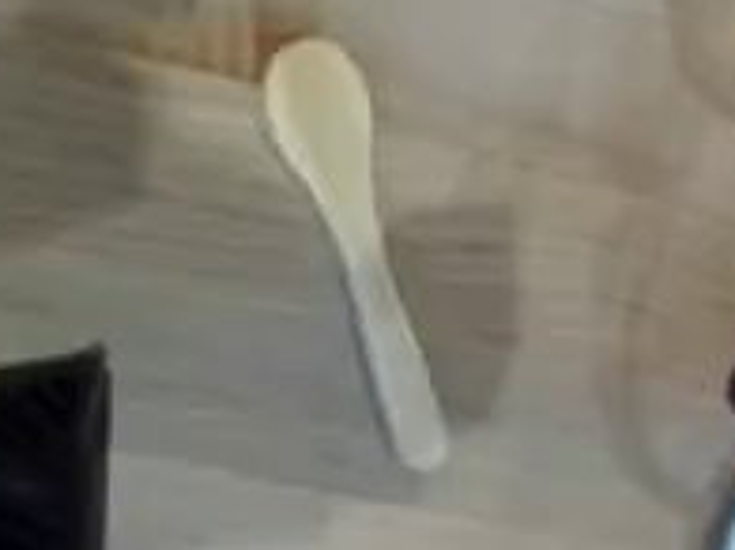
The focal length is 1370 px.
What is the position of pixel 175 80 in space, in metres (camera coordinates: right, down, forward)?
(-0.044, -0.045, 0.314)

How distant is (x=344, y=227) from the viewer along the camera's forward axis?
33.2cm

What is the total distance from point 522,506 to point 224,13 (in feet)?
0.49

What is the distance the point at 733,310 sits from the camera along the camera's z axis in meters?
0.39

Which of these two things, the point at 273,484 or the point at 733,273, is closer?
the point at 273,484

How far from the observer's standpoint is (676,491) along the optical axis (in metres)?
0.39

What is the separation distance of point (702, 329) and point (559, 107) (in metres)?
0.07

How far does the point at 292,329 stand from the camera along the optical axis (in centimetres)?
33.5

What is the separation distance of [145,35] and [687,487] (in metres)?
0.19

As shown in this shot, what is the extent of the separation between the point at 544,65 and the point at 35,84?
0.13 meters

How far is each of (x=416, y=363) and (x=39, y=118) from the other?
0.368 feet

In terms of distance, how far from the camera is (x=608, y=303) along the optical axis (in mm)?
371

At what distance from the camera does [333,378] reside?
0.34 meters

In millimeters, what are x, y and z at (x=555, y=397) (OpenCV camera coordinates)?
(47, 32, 369)

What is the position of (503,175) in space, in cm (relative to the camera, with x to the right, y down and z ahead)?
(3.2, -2.5, 35.3)

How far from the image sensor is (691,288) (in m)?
0.38

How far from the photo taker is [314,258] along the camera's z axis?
335 millimetres

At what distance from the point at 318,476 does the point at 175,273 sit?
65 millimetres

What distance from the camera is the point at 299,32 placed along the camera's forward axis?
12.79 inches
